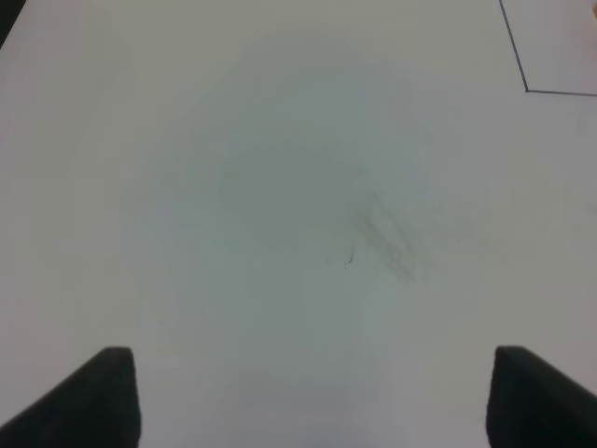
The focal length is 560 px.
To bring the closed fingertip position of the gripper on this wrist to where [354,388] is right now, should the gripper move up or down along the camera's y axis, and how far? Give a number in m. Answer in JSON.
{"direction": "down", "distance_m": 0.072}

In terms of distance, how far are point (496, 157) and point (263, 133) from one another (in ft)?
0.65

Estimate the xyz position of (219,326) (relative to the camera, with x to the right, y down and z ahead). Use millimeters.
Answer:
(-56, 66, 377)

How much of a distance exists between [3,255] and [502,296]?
13.81 inches

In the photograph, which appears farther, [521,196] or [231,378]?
[521,196]

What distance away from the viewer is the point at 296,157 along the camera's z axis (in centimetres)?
46.5

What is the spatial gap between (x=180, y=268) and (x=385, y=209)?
162mm

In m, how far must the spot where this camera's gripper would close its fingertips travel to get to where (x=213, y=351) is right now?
0.26

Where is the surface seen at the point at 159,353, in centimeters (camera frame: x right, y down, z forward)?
(-9.2, 8.0, 36.3)

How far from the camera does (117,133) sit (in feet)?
1.53

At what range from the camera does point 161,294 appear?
387 millimetres

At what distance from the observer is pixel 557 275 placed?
1.376 feet

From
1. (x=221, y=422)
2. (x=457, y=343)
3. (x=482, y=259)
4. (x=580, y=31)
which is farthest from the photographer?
(x=580, y=31)

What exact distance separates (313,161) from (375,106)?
8.6 centimetres

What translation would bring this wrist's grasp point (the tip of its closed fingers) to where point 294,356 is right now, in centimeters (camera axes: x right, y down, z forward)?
(-0.9, 5.4, 24.5)

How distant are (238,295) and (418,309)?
0.12 meters

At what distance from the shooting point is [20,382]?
1.136 feet

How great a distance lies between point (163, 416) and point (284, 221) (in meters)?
0.16

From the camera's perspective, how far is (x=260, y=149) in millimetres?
467

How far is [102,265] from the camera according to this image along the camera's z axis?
0.40 meters

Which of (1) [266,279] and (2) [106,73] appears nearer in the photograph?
(1) [266,279]

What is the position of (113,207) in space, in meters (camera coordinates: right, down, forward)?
(-0.142, -0.015, 0.424)

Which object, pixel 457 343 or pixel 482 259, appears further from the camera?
pixel 482 259

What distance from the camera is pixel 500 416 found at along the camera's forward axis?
0.386ft

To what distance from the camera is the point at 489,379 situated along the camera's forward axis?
0.37 m

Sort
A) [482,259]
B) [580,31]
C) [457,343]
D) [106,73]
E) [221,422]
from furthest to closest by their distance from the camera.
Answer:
[580,31] → [106,73] → [482,259] → [457,343] → [221,422]

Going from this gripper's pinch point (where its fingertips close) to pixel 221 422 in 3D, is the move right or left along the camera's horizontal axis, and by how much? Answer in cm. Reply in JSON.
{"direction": "left", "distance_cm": 5.3}
